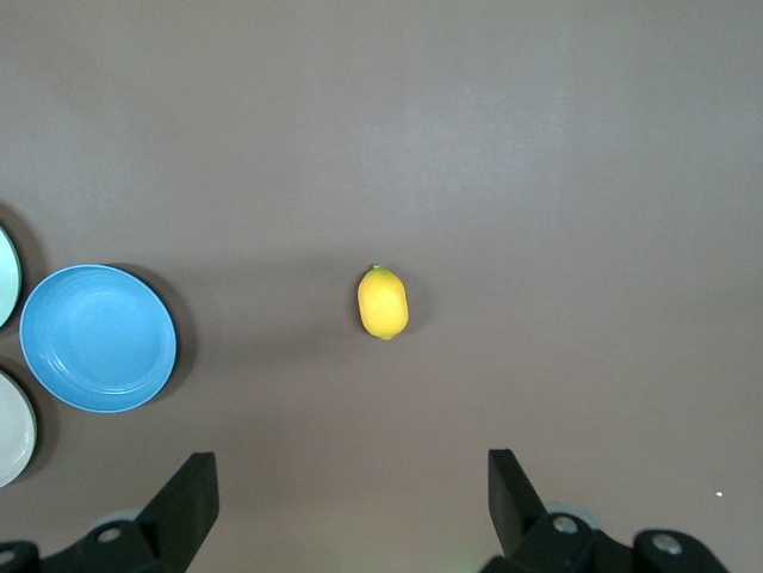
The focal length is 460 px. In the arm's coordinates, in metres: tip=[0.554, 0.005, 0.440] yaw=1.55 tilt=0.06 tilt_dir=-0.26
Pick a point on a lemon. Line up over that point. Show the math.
Lemon: at (383, 303)
Going straight down, the gripper lands at: (377, 279)
Offset right in the picture ≈ 0.008 m
Offset up in the picture ≈ -0.028 m
Picture right, in the arm's axes = (cos(yaw), sin(yaw)) = (cos(1.55), sin(1.55)) = (0.021, 1.000)
Picture up, in the arm's axes = (-sin(yaw), cos(yaw)) = (-1.000, 0.021)
Move = offset right · picture right + offset up · picture up = 0.008 · (0.021, 1.000) + (-0.028) · (-1.000, 0.021) = (0.028, 0.007) m
Target = tip + move = (0.554, 0.005) + (0.028, 0.007) = (0.582, 0.012) m
Distance to move = √(0.028² + 0.007²) = 0.029 m
Lined up before the move (within 0.02 m)? 0.029 ≥ 0.02, so no
